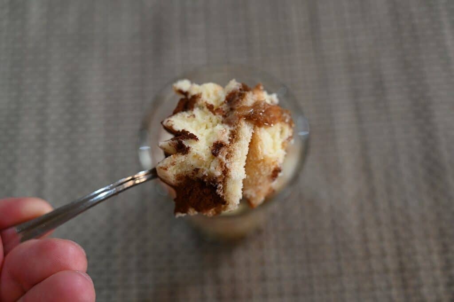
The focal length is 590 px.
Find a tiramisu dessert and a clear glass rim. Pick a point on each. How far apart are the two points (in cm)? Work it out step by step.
Tiramisu dessert: pixel (223, 146), depth ≈ 22.1 cm
Clear glass rim: pixel (208, 68), depth ≈ 27.8 cm
Gap across the image ≈ 3.8 cm
Depth gap = 27.8 - 22.1 = 5.7 cm
Total distance = √(gap across the image² + depth gap²) = √(3.8² + 5.7²) = 6.9 cm
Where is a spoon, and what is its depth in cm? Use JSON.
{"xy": [78, 206], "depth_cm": 23.5}
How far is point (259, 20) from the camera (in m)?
0.332
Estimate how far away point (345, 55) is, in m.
0.326
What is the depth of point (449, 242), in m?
0.294
